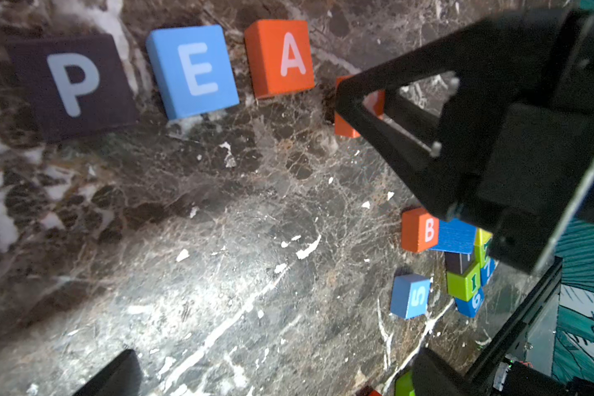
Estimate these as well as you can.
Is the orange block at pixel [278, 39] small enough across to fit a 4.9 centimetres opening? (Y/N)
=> Y
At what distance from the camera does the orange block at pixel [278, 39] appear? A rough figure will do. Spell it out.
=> thirteen centimetres
